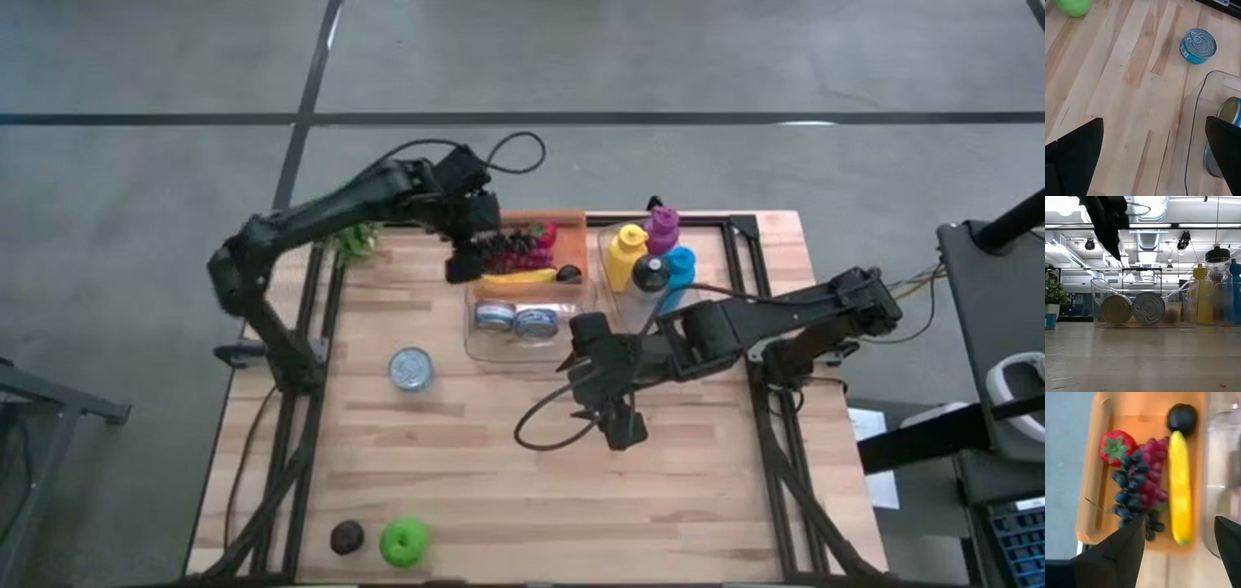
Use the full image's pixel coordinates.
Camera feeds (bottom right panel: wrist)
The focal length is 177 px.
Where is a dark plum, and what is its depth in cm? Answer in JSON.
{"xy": [1181, 416], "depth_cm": 28.2}
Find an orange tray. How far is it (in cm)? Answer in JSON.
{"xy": [1095, 473], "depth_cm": 30.8}
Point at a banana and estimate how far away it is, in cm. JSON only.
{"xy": [1179, 485], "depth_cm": 27.9}
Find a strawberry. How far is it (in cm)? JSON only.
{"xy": [1116, 446], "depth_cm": 28.3}
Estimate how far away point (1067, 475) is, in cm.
134.9
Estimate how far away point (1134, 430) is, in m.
0.34
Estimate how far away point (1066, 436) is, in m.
1.39
